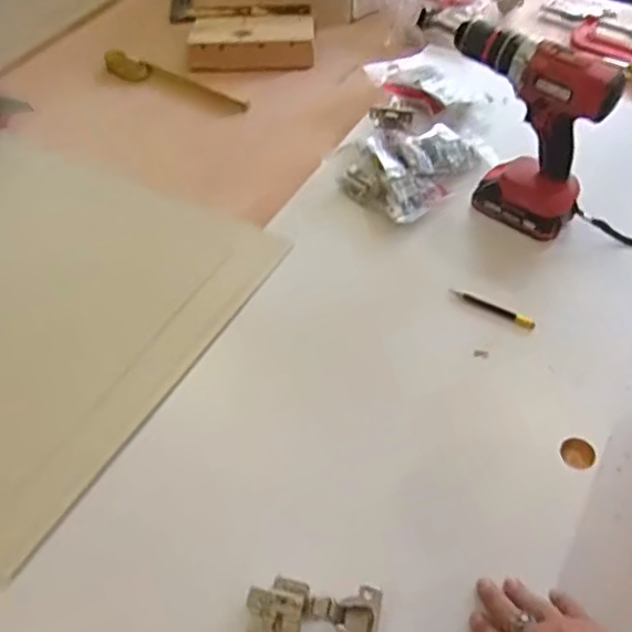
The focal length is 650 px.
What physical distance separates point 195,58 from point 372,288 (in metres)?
0.561

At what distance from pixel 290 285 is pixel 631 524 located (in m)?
1.011

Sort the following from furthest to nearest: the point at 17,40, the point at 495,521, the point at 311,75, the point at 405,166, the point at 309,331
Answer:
the point at 17,40, the point at 311,75, the point at 405,166, the point at 309,331, the point at 495,521

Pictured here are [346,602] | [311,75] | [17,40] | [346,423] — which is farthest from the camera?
[17,40]

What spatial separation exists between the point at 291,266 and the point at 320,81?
45.3 cm

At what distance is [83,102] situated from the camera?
3.359 ft

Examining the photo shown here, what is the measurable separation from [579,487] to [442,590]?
175 mm

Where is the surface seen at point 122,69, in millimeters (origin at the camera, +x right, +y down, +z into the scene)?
(-317, -404, 1103)

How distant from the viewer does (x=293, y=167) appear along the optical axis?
97.0 centimetres

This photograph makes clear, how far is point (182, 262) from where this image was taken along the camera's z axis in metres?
0.779

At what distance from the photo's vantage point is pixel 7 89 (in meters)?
1.020

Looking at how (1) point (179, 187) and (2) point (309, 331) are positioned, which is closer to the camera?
(2) point (309, 331)

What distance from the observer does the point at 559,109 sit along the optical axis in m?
0.721

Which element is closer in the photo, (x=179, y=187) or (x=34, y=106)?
(x=179, y=187)

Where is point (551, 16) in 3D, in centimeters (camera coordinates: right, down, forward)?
(42.4, -53.9, 118.9)

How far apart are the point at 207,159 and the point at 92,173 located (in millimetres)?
155

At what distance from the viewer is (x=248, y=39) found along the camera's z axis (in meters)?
1.110

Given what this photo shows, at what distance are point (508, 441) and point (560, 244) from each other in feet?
0.950

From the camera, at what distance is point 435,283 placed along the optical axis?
77.9 cm

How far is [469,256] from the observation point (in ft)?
2.642

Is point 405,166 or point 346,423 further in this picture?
point 405,166

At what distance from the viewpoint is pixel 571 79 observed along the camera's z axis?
685 mm

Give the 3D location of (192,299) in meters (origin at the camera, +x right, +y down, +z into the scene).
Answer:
(-0.142, -0.019, 0.756)
